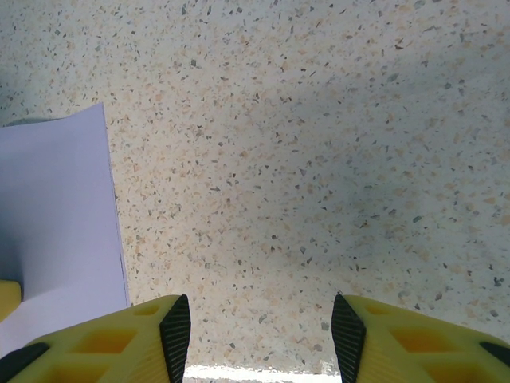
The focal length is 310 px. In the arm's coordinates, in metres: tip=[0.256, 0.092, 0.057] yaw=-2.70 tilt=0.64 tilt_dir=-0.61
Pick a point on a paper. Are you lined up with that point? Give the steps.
Paper: at (60, 245)
Spot straight below the gripper: (299, 280)
Error right in the picture ≈ -0.152 m
Error up in the picture ≈ 0.013 m
Picture right, in the arm's axes = (cos(yaw), sin(yaw)) = (cos(-2.70), sin(-2.70)) = (-0.904, -0.427)
Picture up, in the arm's axes = (-sin(yaw), cos(yaw)) = (0.427, -0.904)
Move = error right · picture right + error up · picture up = -0.152 · (-0.904, -0.427) + 0.013 · (0.427, -0.904) = (0.143, 0.053) m
New position = tip + move = (0.256, 0.092) + (0.143, 0.053) = (0.399, 0.145) m
Distance to move = √(0.143² + 0.053²) = 0.153 m
Lined up (within 0.02 m)? 0.153 ≥ 0.02, so no
